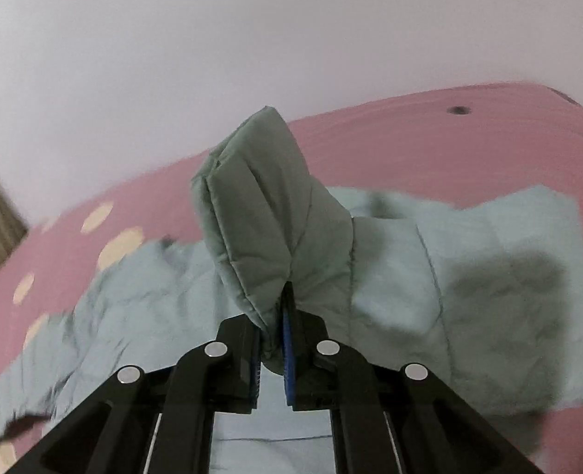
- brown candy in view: NO
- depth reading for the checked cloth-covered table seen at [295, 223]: can't see any checked cloth-covered table
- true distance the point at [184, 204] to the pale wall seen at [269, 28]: 12.6 inches
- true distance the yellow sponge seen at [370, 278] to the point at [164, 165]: no yellow sponge in this image
